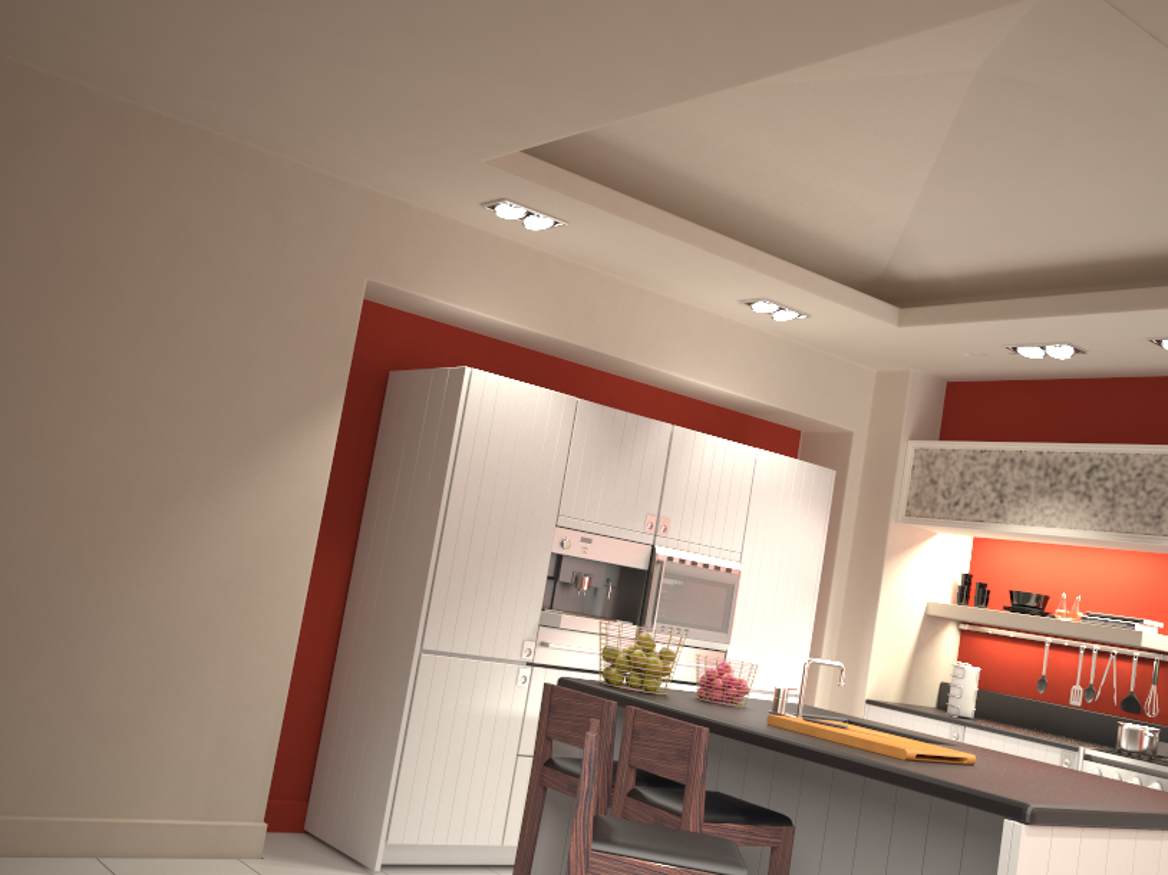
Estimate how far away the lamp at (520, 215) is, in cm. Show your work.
Endpoints: (483, 206), (565, 224)
Real span ≈ 38.1 cm
Apparent span = sqrt((565 - 483)^2 + (224 - 206)^2) = 84 px
Focal length ≈ 1270 px
Distance from the camera = focal length * real span / apparent span = 1270 * 38.1 / 84 = 576.0 cm
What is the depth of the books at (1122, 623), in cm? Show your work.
Endpoints: (1082, 615), (1162, 627)
Real span ≈ 44.6 cm
Apparent span = sqrt((1162 - 1082)^2 + (627 - 615)^2) = 81 px
Distance from the camera = focal length * real span / apparent span = 1270 * 44.6 / 81 = 699.3 cm
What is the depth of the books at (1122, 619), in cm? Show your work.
Endpoints: (1082, 615), (1163, 627)
Real span ≈ 44.9 cm
Apparent span = sqrt((1163 - 1082)^2 + (627 - 615)^2) = 82 px
Distance from the camera = focal length * real span / apparent span = 1270 * 44.9 / 82 = 695.4 cm
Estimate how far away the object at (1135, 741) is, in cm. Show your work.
Endpoints: (1116, 739), (1159, 739)
Real span ≈ 21.1 cm
Apparent span = 1159 - 1116 = 43 px
Distance from the camera = focal length * real span / apparent span = 1270 * 21.1 / 43 = 623.2 cm
